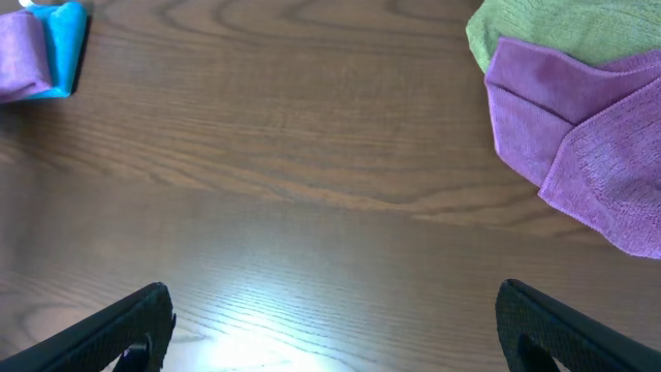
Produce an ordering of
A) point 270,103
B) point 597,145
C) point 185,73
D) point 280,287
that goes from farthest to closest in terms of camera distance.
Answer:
point 185,73 → point 270,103 → point 280,287 → point 597,145

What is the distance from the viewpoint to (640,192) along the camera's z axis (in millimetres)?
289

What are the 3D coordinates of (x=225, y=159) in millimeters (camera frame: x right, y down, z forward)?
(-131, -32, 431)

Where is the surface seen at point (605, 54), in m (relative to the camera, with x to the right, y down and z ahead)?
(0.261, -0.122, 0.311)

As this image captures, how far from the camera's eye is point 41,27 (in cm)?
46.4

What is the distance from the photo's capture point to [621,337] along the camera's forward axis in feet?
0.21

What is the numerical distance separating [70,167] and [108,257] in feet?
0.49

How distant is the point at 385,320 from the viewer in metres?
0.37

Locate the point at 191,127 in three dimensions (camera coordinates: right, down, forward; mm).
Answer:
(-182, -76, 448)

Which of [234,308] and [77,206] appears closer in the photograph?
[234,308]

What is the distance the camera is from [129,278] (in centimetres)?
43.8

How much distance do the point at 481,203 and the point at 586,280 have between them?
0.404 ft

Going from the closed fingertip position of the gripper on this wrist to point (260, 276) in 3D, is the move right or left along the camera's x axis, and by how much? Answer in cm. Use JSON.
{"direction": "left", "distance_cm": 8.0}

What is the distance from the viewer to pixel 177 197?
0.44m

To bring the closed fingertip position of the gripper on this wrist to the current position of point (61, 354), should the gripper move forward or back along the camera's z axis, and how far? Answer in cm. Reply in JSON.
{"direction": "back", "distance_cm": 3.8}

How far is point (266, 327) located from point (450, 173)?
10.88 inches

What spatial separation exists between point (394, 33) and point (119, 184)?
16.37 inches

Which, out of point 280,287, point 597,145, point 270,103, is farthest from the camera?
point 270,103

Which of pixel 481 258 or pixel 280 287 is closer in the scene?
pixel 481 258

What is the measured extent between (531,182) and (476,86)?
122 mm

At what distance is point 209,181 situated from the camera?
43.2 centimetres

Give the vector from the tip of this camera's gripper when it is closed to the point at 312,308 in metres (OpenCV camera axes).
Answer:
(-0.017, 0.108, 0.290)

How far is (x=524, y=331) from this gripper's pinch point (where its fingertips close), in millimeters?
50

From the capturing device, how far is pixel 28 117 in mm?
509

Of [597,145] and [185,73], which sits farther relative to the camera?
[185,73]

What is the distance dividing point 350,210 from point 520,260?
0.611 feet

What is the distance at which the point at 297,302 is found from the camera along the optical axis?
389 millimetres
